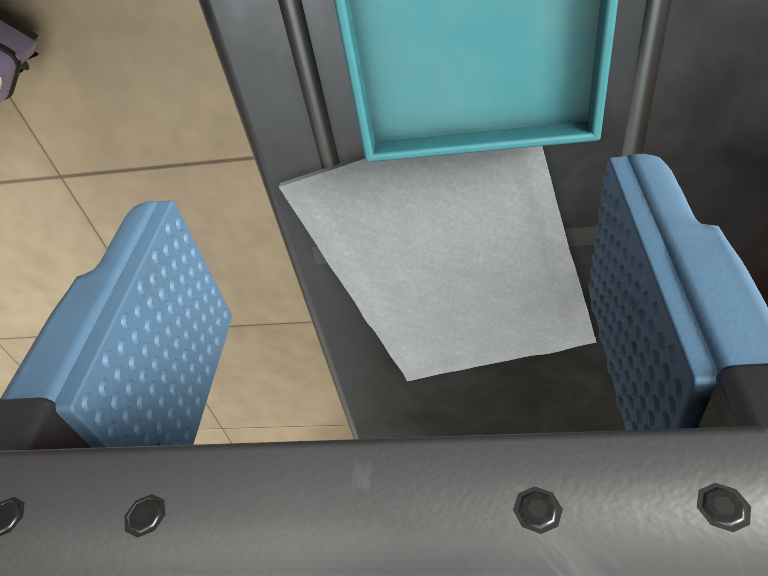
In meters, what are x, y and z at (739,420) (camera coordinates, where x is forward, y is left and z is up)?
(0.070, -0.042, -0.016)

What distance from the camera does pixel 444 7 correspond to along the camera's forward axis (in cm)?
26.5

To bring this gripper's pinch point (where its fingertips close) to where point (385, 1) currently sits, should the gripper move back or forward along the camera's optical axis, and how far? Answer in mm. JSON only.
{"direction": "forward", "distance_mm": 133}

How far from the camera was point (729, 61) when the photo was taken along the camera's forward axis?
303 mm

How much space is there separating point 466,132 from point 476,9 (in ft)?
0.20

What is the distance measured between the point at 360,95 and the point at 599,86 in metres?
0.11

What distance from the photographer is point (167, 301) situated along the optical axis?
118 millimetres

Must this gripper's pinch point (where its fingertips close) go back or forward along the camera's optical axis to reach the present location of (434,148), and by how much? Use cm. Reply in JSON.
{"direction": "forward", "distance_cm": 17.1}

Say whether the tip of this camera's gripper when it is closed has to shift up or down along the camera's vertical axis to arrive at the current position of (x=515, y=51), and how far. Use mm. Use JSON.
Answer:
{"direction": "up", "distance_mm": 103}

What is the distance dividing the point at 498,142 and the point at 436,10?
0.230ft

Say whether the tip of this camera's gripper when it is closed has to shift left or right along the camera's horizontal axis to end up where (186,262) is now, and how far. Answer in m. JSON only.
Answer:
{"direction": "left", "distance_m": 0.044}

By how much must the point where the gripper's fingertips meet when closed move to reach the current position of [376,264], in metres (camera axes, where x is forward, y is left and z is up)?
(0.285, 0.007, 0.008)

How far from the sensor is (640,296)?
94 mm

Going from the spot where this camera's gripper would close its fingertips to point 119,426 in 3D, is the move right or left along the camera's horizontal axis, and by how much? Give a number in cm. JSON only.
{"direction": "left", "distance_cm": 4.6}

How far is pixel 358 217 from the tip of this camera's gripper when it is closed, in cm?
25.9

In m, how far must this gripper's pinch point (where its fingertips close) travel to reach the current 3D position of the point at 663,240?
0.06

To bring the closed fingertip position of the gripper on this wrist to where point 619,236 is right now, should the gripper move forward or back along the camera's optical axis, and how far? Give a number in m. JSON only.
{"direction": "back", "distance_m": 0.027}

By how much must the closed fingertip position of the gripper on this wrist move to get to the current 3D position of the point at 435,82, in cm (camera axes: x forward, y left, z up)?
(15.9, -2.4, 9.3)

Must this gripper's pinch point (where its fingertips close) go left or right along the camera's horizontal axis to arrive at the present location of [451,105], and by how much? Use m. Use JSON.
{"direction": "right", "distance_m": 0.033}

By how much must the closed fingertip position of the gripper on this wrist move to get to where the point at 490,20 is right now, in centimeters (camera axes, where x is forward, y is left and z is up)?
(13.7, -4.7, 11.3)
